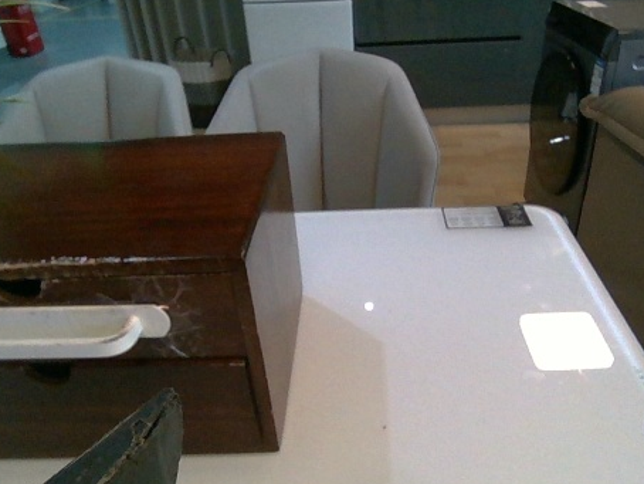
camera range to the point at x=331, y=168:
50 in.
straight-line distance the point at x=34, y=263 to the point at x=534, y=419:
18 in.
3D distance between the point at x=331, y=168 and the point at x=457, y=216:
17 in.
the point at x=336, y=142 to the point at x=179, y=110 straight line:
14 in.
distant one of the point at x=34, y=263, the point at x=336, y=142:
The point at x=336, y=142.
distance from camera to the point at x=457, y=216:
36 in.
